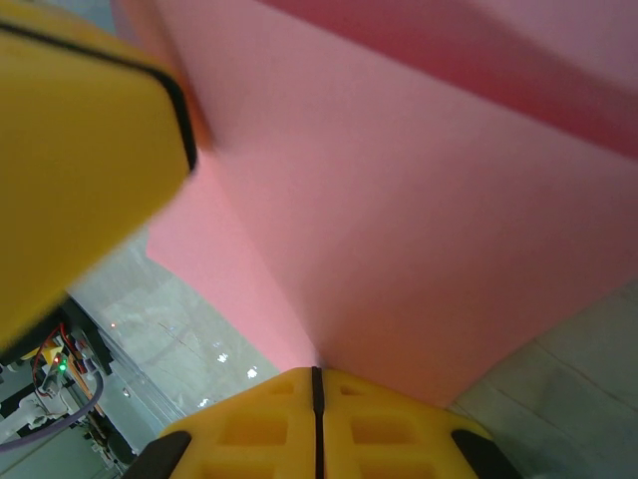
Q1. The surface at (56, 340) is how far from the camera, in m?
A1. Roughly 0.382 m from the viewpoint.

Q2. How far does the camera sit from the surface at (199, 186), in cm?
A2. Estimated at 9.0 cm.

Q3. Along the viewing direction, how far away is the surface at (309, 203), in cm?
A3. Roughly 6.7 cm.

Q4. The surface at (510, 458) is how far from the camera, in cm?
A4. It's 6.4 cm away.

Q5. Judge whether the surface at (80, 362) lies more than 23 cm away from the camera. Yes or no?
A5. Yes.

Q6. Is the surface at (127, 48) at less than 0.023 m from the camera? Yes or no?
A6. No.

